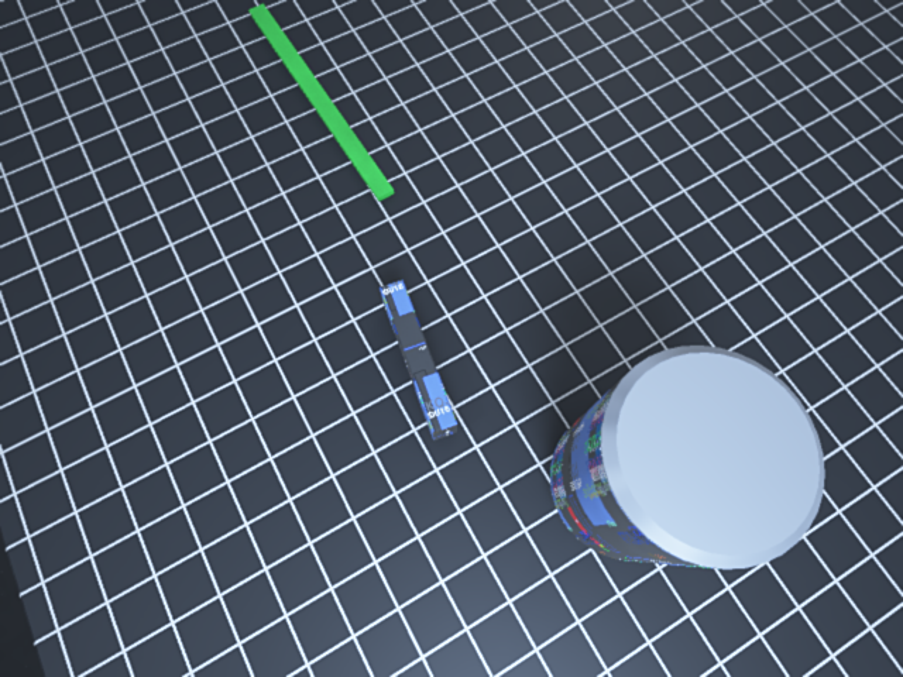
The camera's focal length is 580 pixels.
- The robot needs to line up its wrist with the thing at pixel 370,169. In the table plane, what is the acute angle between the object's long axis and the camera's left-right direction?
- ~58°.
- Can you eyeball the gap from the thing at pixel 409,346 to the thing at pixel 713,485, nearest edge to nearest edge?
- ~5.0 cm.
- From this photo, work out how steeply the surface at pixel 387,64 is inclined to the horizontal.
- ~0°.
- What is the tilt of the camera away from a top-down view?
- ~20°.
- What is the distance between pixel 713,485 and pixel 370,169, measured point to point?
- ~25.9 cm.
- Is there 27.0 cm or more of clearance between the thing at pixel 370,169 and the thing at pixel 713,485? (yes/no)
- No.
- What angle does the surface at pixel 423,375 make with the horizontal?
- ~0°.
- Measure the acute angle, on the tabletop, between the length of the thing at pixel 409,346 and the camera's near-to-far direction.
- ~22°.
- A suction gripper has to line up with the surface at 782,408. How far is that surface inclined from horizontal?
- ~0°.
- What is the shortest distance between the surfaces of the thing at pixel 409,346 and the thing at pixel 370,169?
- ~6.5 cm.
